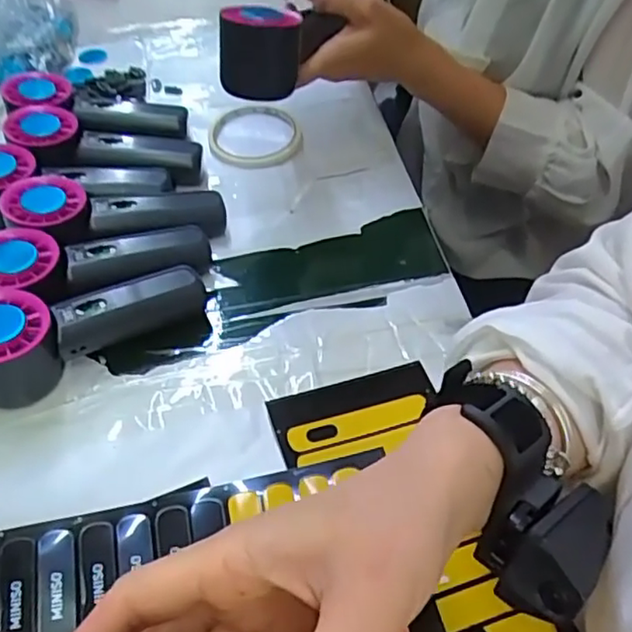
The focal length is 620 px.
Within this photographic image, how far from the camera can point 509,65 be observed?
510 millimetres

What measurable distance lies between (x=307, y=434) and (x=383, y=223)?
0.21 meters

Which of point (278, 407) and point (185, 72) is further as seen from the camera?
point (185, 72)

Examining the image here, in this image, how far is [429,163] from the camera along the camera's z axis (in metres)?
0.60

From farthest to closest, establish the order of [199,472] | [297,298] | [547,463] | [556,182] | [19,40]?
[19,40] > [556,182] > [297,298] > [199,472] > [547,463]

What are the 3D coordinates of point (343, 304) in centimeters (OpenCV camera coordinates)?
(2.0, -0.8, 44.6)

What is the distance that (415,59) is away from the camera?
0.49 meters

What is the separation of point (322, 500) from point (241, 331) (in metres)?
0.23

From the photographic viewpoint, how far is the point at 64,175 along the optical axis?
476 millimetres

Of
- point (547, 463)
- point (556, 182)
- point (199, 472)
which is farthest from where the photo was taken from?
point (556, 182)

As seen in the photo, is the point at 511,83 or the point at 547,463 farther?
the point at 511,83

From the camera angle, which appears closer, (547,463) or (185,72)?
(547,463)

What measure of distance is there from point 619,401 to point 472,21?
1.167ft

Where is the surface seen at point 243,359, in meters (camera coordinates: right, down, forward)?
(-0.049, 0.029, 0.412)

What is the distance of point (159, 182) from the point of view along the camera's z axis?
0.48 metres

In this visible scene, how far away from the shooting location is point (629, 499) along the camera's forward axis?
26.6 centimetres

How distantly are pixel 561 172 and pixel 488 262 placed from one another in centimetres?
19.4

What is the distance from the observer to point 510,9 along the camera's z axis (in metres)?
0.50

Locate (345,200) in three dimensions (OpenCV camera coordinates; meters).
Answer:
(0.025, -0.097, 0.522)

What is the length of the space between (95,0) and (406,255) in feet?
1.75

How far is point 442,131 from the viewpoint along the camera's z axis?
0.58 meters

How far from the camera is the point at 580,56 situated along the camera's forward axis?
1.586ft

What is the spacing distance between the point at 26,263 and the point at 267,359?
166 millimetres
